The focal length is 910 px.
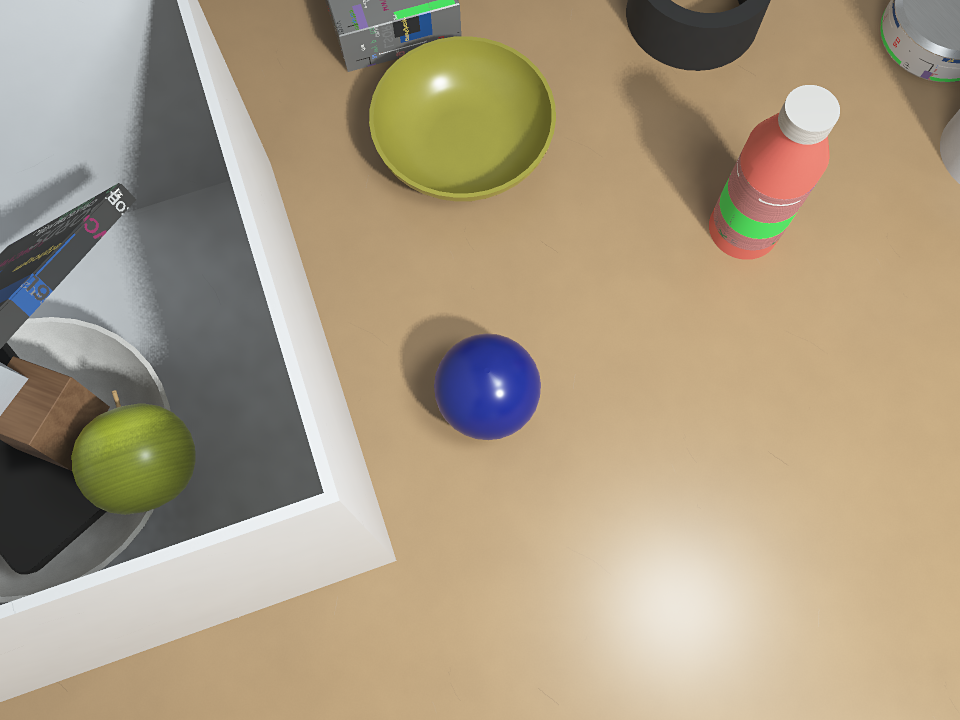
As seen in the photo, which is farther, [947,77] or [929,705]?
[947,77]

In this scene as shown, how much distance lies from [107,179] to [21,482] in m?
0.206

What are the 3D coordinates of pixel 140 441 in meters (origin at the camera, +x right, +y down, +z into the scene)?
(-0.177, 0.043, 0.474)

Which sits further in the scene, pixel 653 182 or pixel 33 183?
pixel 653 182

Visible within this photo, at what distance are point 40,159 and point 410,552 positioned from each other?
0.336 metres

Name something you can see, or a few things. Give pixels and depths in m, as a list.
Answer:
- ball (487, 386): 0.533 m
- block (48, 413): 0.488 m

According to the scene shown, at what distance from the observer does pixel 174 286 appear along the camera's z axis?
625 mm

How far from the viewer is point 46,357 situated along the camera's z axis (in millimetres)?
582

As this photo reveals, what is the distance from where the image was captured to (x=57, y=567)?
54.5 cm

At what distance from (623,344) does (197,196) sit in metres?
0.319

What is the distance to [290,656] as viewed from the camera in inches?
21.63

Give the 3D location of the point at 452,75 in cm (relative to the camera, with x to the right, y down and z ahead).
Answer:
(-2.0, -20.8, 66.4)

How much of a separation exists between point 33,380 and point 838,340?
19.66 inches

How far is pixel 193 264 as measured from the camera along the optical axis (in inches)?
24.81

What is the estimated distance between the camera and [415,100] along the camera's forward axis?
2.169 feet

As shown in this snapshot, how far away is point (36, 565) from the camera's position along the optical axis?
523mm

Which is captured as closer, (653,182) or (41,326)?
(41,326)

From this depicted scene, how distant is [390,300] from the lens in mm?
623
